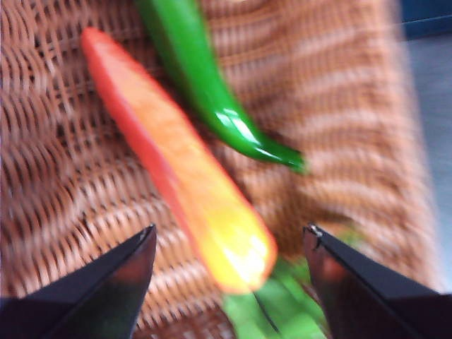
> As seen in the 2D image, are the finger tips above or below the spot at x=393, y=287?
The finger tips appear above the spot at x=393, y=287 in the 2D image.
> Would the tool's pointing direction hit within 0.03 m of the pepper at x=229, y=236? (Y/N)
Y
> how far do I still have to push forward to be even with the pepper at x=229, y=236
16 mm from the fingertips.
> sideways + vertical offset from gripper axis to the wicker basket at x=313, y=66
Move 47 mm to the right and 63 mm up.
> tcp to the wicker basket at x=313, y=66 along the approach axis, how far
Approximately 79 mm.
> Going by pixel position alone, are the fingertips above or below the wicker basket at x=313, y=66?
In the photo, the fingertips are below the wicker basket at x=313, y=66.
